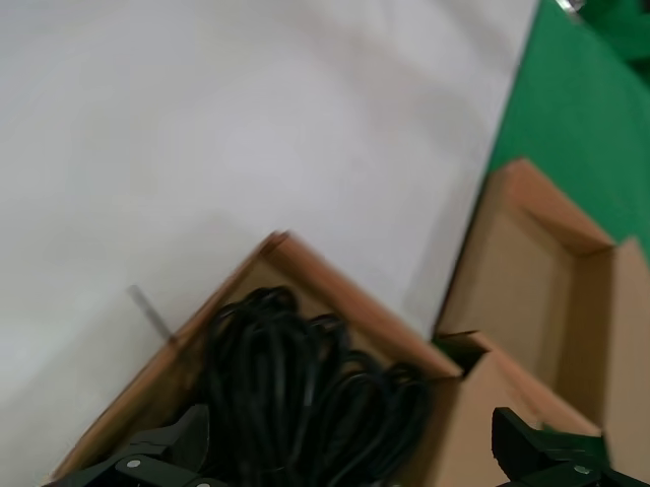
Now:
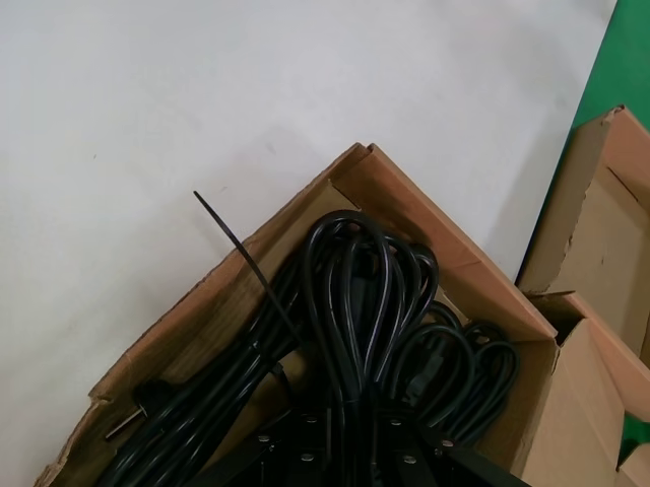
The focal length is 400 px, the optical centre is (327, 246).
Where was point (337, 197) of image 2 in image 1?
[269, 271]
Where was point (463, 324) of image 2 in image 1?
[385, 366]
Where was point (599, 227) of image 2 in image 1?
[513, 261]
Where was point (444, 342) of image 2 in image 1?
[367, 385]
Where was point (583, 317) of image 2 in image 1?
[487, 351]
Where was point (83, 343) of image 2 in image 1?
[49, 428]
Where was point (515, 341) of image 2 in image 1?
[430, 378]
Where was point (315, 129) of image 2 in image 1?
[244, 213]
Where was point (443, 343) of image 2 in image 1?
[367, 386]
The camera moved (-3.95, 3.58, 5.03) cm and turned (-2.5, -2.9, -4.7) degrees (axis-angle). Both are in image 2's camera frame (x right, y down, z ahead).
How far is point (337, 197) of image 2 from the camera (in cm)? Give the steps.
Same point in image 1: (269, 271)
Lens distortion: small
Corrected for the turn = (269, 271) rotated by (2.5, 2.9, 4.7) degrees = (288, 249)
Parallax in y = 249 - 197 = 52 px
Pixels from centre = 249 - 246 = 3 px
Depth = (focal length * move down - pixels from centre * move ahead) / parallax = (400 * 3.58 - 3 * 5.03) / 52 = (1432 - 15.09) / 52 = 1416.91 / 52 = 27.2 cm
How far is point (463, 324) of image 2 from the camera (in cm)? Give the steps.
Same point in image 1: (385, 366)
Lens distortion: small
Corrected for the turn = (385, 366) rotated by (2.5, 2.9, 4.7) degrees = (396, 353)
Parallax in x = 396 - 463 = -67 px
Pixels from centre = 396 - 327 = 69 px
Depth = (focal length * move right - pixels from centre * move ahead) / parallax = (400 * (-3.95) - 69 * 5.03) / (-67) = (-1580 - 347.07) / (-67) = -1927.07 / (-67) = 28.8 cm
